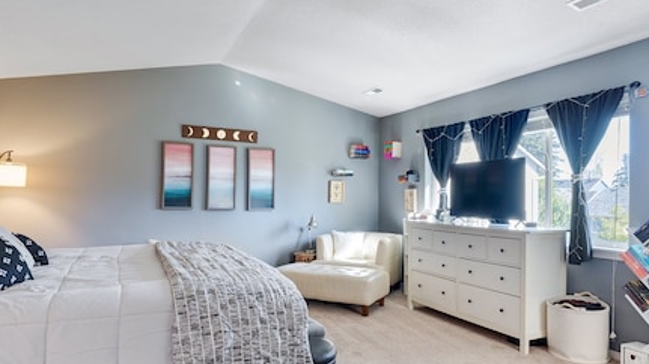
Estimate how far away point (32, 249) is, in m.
2.645
